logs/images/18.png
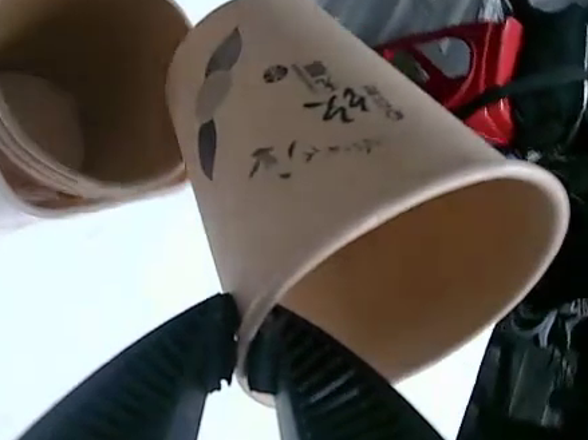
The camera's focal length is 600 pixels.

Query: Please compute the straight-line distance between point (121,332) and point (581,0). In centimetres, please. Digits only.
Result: 201.2
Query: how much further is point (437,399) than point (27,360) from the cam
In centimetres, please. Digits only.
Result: 20.8
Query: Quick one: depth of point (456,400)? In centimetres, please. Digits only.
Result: 54.2
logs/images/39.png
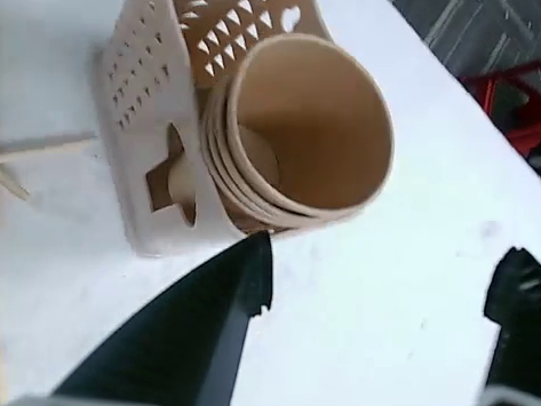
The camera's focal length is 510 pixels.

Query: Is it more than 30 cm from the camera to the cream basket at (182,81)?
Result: no
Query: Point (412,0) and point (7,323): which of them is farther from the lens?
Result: point (412,0)
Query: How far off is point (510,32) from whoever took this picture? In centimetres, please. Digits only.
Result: 158.6
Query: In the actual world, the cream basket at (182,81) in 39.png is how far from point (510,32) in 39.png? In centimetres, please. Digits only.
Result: 166.2
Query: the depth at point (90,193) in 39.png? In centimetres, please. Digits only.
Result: 33.2
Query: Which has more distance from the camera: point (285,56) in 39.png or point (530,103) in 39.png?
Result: point (530,103) in 39.png
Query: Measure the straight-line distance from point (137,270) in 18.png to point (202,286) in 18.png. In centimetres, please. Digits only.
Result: 4.6
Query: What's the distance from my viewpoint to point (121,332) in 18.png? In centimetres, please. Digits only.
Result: 35.1
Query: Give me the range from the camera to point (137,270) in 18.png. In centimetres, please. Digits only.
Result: 36.2
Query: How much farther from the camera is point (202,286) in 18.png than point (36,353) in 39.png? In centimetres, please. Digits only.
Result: 8.2
